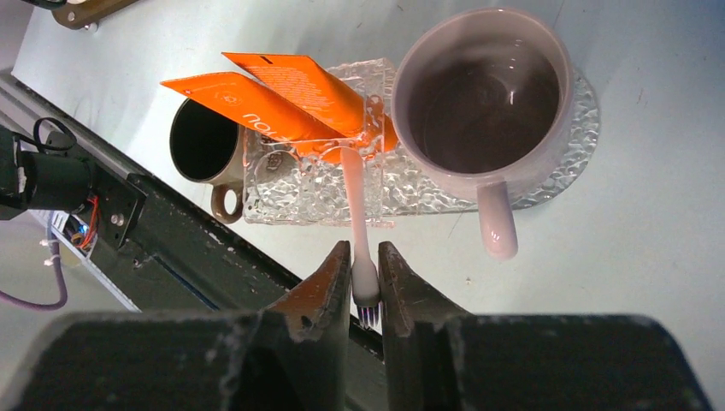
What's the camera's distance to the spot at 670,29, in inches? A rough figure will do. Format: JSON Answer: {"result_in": 9}
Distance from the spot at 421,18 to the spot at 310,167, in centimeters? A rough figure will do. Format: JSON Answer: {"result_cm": 16}
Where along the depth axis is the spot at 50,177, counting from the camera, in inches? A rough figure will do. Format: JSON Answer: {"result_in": 15}
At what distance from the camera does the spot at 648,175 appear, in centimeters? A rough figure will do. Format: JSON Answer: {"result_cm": 23}
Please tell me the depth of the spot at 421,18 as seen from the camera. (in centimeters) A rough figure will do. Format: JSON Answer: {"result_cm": 29}
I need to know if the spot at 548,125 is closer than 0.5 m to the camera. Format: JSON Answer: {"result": true}
